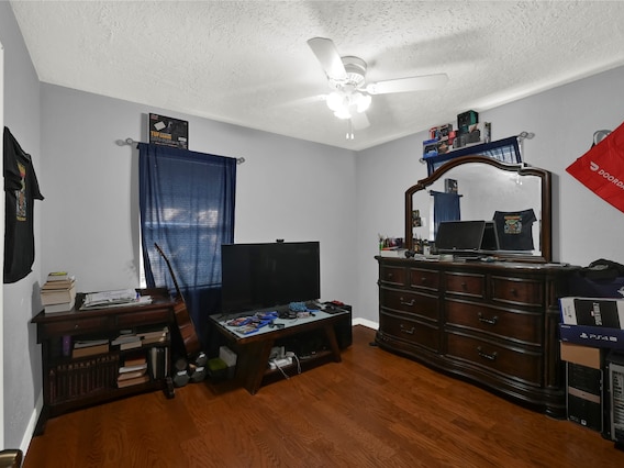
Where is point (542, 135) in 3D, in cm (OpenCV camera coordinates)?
(190, -81, 260)

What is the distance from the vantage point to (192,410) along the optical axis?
227cm

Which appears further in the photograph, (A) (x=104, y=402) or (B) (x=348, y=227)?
(B) (x=348, y=227)

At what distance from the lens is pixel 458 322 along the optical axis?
2.70 m

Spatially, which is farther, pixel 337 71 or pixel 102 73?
pixel 102 73

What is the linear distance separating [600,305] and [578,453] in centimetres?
88

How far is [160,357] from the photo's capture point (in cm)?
252

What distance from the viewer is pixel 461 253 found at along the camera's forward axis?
2.99 metres

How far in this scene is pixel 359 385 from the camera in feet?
8.67

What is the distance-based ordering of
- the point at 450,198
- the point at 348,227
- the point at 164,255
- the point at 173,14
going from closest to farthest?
the point at 173,14, the point at 164,255, the point at 450,198, the point at 348,227

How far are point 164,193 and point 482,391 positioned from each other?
3135 millimetres

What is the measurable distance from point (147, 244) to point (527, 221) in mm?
3252

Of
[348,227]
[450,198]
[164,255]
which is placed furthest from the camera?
[348,227]

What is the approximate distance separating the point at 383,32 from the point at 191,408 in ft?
9.17

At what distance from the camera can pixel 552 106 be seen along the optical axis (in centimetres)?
254

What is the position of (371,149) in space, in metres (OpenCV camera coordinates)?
(0.78, -1.10, 4.14)

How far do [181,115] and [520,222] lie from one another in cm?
319

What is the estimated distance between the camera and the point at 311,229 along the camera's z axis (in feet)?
12.8

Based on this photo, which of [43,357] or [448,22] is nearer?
[448,22]

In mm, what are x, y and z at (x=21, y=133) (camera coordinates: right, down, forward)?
(-1695, -586, 1837)

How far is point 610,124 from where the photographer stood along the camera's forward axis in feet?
7.43

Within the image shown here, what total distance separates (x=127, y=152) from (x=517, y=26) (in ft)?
9.69

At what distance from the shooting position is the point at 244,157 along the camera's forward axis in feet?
11.0
